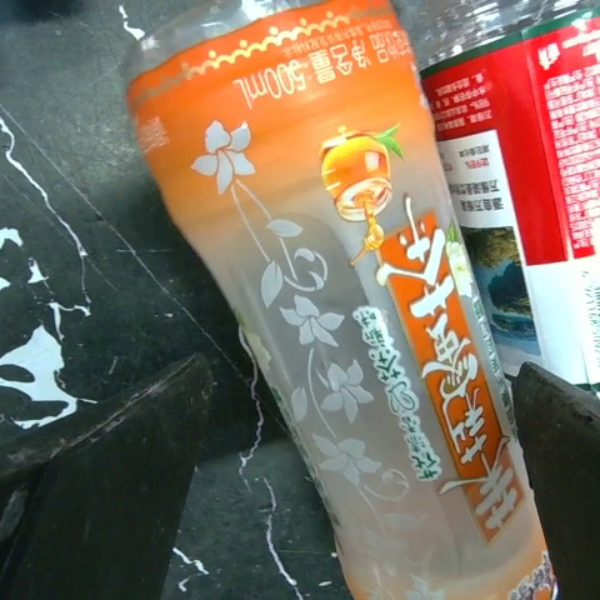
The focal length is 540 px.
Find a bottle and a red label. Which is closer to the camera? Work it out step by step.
Bottle: pixel (284, 124), depth ≈ 9.8 cm
Red label: pixel (568, 88), depth ≈ 12.0 cm
Depths: 9.8 < 12.0
Answer: bottle
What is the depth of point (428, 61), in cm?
16.8
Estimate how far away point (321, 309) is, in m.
0.111
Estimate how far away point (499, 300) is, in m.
0.144
